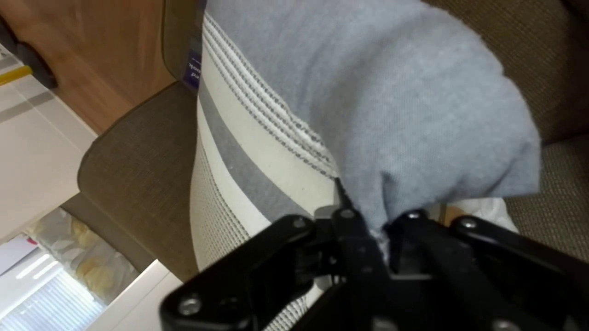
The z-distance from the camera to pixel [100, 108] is 90.4 in.
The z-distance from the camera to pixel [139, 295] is 78.4 in.
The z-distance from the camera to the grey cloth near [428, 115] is 5.9 in.
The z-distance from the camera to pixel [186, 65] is 26.4 in.
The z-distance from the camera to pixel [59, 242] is 130.4 in.
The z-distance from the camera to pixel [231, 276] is 3.7 in.
